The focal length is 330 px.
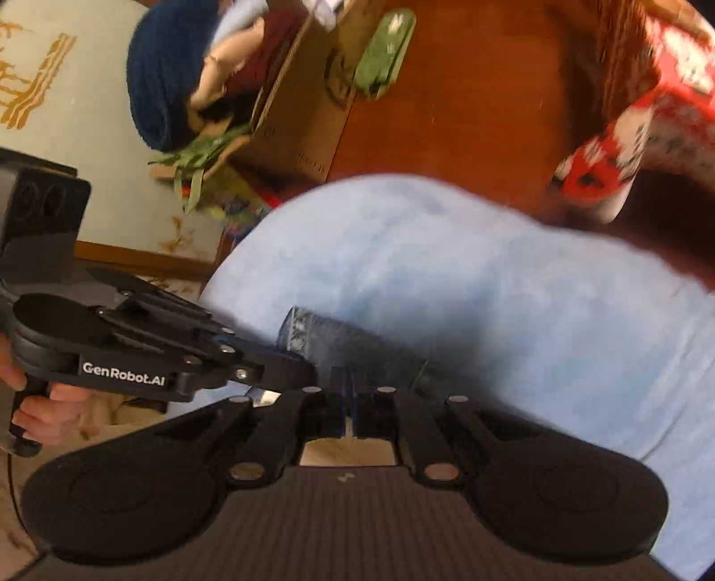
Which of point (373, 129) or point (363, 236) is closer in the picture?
point (363, 236)

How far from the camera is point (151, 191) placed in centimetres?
89.0

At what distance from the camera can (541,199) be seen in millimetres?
666

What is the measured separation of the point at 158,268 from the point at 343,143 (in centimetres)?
73.8

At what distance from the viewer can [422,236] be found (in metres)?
0.208

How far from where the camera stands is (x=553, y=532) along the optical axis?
0.116ft

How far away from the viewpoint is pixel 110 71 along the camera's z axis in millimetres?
593

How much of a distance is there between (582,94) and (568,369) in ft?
2.945

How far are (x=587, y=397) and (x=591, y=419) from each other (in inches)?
0.59

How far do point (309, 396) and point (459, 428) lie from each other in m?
0.044

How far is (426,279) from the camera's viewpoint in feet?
0.642

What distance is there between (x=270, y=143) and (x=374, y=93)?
16.23 inches

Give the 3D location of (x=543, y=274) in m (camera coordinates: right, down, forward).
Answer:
(0.124, -0.014, 0.183)

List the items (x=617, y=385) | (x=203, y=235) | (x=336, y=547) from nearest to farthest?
(x=336, y=547)
(x=617, y=385)
(x=203, y=235)

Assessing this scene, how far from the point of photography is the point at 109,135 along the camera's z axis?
2.312 ft

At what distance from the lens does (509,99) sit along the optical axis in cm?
70.8

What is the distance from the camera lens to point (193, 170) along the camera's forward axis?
57.6cm

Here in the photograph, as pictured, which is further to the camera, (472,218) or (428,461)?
(472,218)

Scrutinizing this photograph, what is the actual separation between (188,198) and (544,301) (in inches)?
25.59

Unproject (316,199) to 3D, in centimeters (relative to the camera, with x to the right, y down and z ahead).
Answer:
(-2.4, -7.4, 24.4)

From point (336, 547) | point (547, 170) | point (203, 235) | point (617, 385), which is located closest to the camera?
point (336, 547)

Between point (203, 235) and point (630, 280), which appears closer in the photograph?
point (630, 280)

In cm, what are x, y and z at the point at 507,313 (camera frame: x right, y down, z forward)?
(9.4, 1.0, 17.9)
